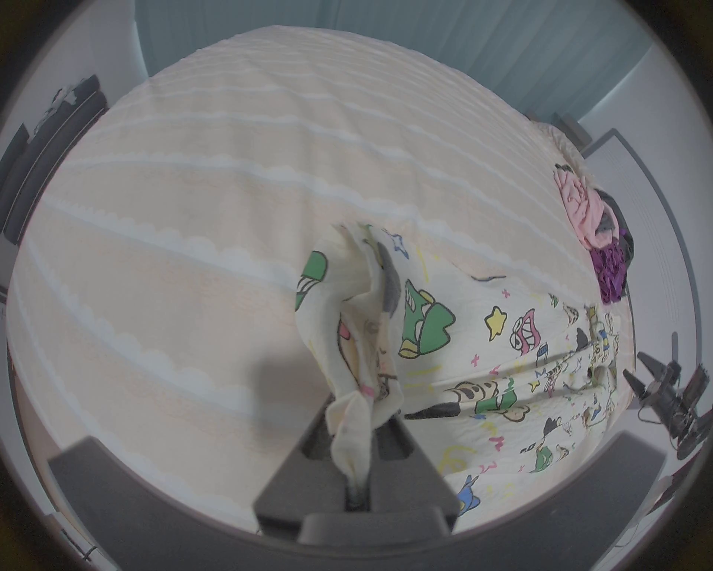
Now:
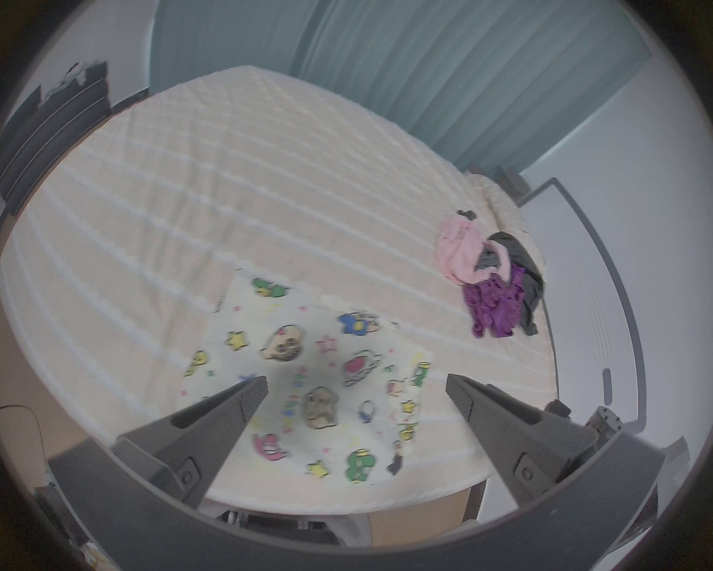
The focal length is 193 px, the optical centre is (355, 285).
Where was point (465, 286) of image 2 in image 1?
[592, 250]
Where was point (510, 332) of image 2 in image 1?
[619, 297]
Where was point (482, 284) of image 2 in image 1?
[606, 248]
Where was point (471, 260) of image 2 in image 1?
[596, 222]
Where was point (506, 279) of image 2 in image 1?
[618, 242]
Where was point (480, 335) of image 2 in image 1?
[606, 301]
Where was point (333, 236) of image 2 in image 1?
[514, 196]
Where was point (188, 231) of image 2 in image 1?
[352, 186]
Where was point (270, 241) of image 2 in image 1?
[474, 203]
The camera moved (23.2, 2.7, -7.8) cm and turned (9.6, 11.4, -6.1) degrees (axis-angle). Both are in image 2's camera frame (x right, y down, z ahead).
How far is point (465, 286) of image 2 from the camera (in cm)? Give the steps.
Match in image 1: (592, 250)
Lens distortion: too large to triangulate
Depth by eye ≈ 45.8 cm
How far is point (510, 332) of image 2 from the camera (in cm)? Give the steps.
Match in image 1: (619, 297)
Lens distortion: too large to triangulate
Depth by eye ≈ 45.9 cm
